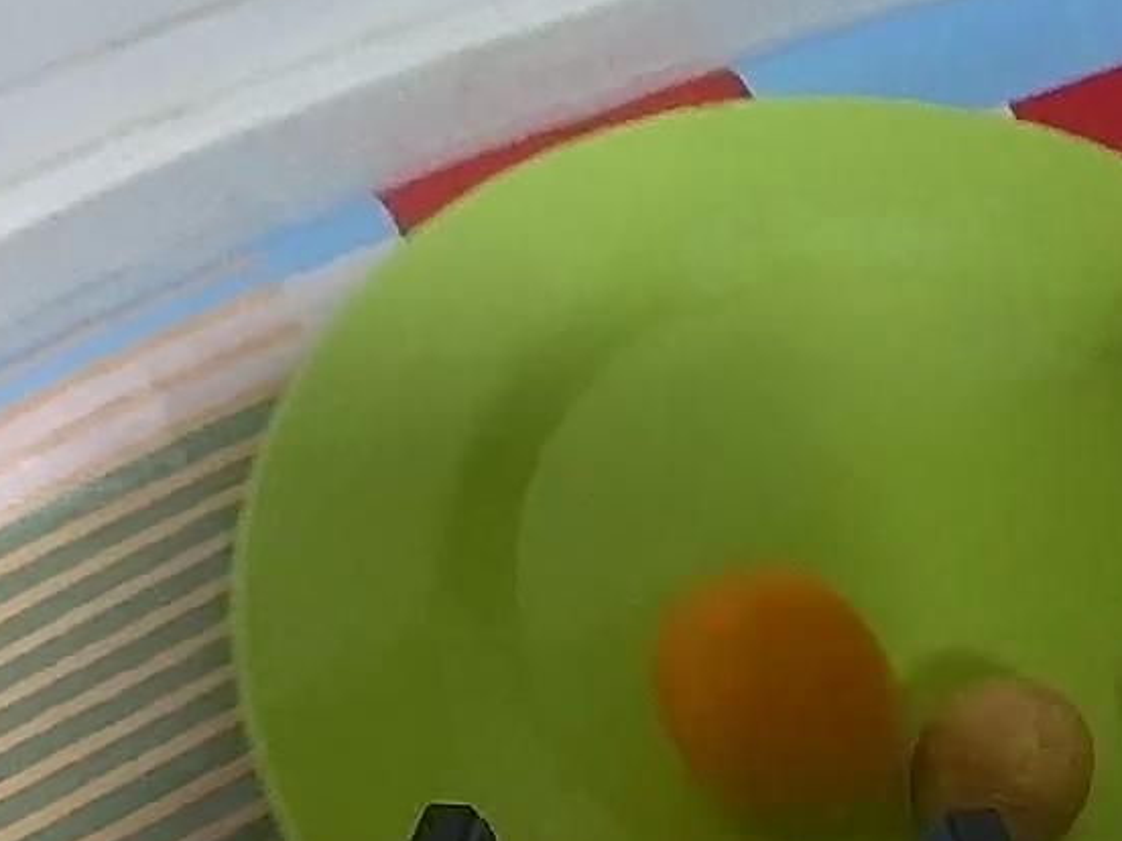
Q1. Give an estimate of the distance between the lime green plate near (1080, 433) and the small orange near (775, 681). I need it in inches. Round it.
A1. approx 4in

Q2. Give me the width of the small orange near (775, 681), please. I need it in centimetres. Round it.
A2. About 3cm.

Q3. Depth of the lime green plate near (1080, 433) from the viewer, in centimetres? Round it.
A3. 22cm from the camera.

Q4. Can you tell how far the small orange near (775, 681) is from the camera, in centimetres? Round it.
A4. The small orange near (775, 681) sits about 17cm away.

